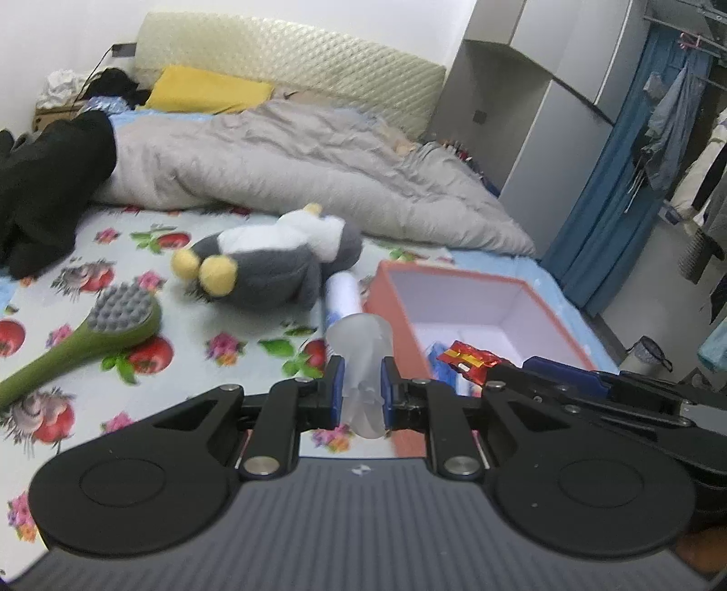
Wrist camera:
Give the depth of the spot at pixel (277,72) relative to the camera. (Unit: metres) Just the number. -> 1.57
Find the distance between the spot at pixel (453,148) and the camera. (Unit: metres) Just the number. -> 2.06
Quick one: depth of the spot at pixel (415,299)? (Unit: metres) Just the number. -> 0.56
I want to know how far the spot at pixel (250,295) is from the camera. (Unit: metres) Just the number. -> 0.42
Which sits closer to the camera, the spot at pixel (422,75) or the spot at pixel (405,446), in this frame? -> spot at pixel (405,446)
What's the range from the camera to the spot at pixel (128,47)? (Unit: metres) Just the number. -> 1.24
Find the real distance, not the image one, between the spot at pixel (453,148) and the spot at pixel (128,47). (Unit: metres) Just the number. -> 2.19
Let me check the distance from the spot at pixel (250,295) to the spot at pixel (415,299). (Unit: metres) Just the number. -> 0.27
